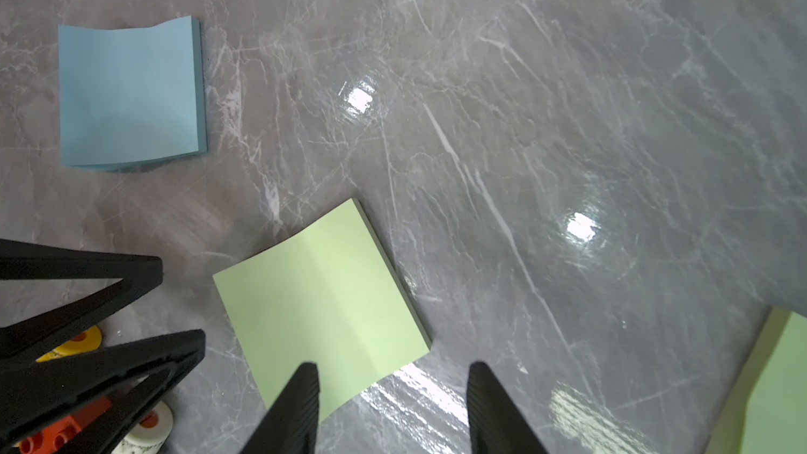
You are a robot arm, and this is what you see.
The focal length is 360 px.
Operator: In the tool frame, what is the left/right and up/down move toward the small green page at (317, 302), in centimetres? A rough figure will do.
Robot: In the tool frame, pointing the fingers straight at the small green page at (317, 302) calls for a shift of 4 cm left and 5 cm down.
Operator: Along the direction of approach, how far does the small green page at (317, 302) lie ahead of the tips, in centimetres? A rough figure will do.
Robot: Along where the gripper points, the separation between its tips and the small green page at (317, 302) is 7 cm.
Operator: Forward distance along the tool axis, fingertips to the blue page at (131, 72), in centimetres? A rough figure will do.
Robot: Projected onto the approach axis, the distance from the fingertips to the blue page at (131, 72) comes to 15 cm.
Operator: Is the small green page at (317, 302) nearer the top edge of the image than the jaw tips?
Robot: Yes.
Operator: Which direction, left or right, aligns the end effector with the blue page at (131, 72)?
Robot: The lateral correction needed for the blue page at (131, 72) is to the left.
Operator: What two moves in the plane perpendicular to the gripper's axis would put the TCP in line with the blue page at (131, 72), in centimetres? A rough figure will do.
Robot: The sideways and vertical offset from the gripper's axis to the blue page at (131, 72) is 16 cm left and 4 cm up.
